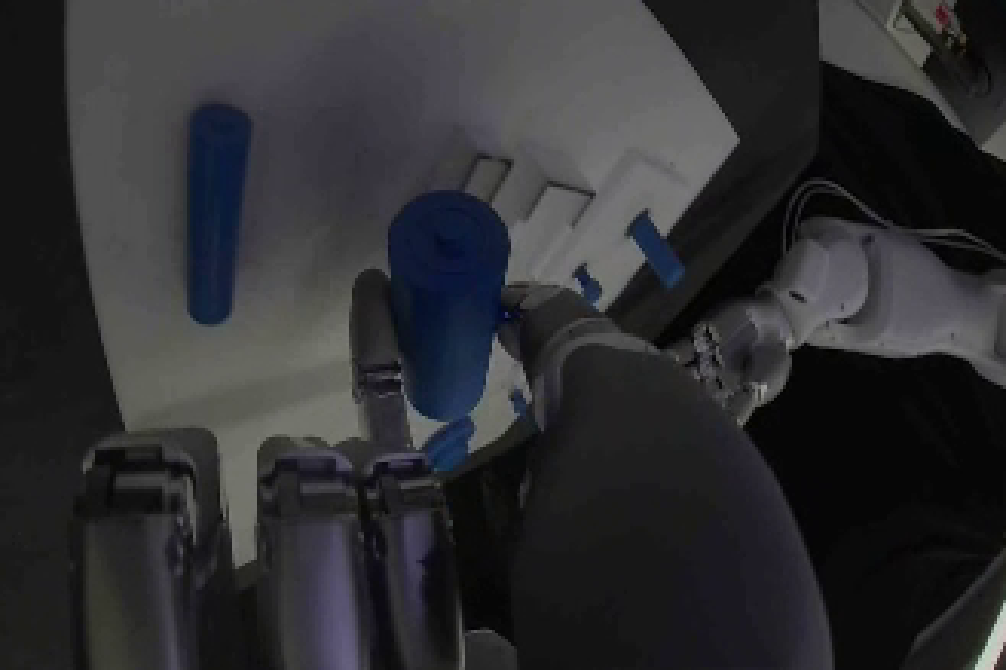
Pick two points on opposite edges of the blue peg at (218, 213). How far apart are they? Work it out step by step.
True span ≈ 4.7 cm
Opposite edges: (218, 102), (218, 322)
Span in pixels = 322 − 102 = 220 px
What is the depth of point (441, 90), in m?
0.105
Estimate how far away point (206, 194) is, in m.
0.076
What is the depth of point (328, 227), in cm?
12.0
